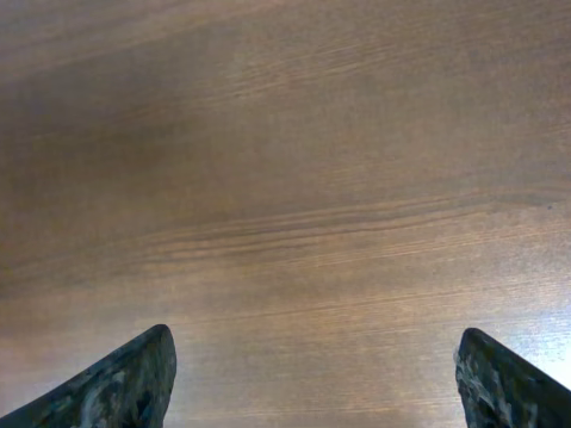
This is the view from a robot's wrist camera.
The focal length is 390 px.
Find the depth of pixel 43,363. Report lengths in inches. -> 19.2 inches from the camera.
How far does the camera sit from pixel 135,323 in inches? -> It's roughly 18.1 inches from the lens.
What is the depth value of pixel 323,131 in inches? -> Roughly 16.4 inches from the viewpoint.
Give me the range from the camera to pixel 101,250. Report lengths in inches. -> About 18.8 inches.
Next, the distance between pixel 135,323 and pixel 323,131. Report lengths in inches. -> It's about 12.1 inches.
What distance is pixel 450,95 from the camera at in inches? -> About 15.1 inches from the camera.
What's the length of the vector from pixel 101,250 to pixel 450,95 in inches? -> About 17.0 inches apart.
